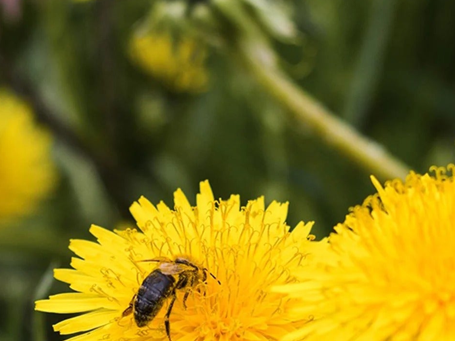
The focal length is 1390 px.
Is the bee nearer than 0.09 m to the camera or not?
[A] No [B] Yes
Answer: [A]
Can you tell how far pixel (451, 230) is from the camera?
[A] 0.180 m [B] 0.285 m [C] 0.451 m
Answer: [A]
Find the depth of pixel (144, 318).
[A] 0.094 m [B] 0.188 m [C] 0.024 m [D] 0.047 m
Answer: [B]
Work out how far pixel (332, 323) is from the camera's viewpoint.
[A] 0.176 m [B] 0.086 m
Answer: [A]
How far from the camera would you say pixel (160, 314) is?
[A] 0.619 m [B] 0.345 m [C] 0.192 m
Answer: [C]
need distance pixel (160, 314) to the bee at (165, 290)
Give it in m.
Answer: 0.005 m
